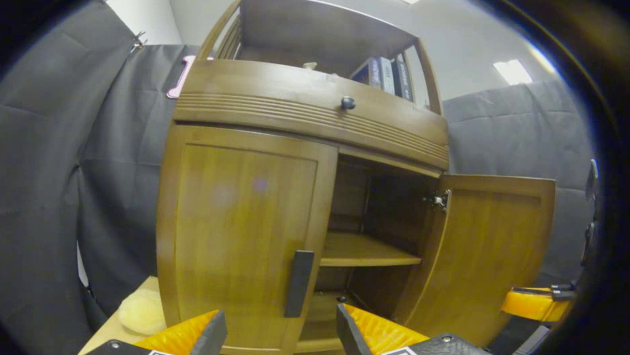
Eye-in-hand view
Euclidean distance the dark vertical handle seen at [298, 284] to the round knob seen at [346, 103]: 38.0 centimeters
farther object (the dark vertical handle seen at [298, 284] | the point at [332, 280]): the point at [332, 280]
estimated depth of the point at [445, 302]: 33.3 centimeters
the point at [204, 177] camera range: 29.7 centimeters
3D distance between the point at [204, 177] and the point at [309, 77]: 28.1 centimeters
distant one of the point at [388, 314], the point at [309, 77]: the point at [388, 314]
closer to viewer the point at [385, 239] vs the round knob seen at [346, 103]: the round knob seen at [346, 103]
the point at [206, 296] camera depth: 28.7 centimeters
